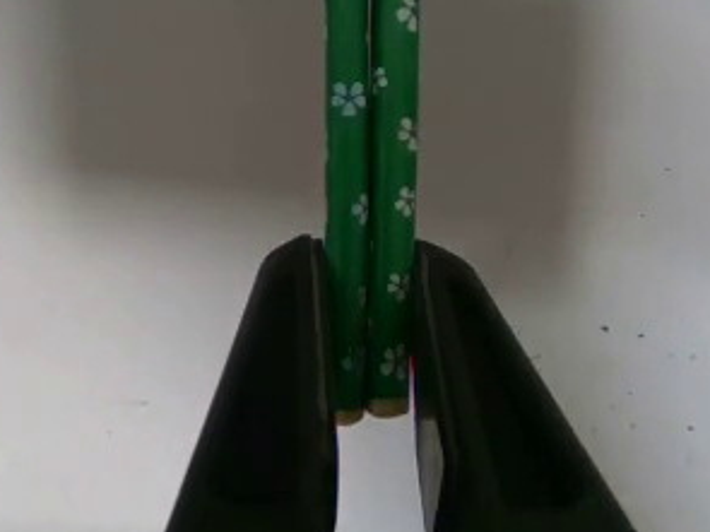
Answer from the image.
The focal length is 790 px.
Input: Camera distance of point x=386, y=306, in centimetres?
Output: Maybe 11.5cm.
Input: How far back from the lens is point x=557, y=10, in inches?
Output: Close to 5.1in.
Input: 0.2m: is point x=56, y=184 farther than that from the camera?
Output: No
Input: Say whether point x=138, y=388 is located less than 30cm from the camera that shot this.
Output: Yes
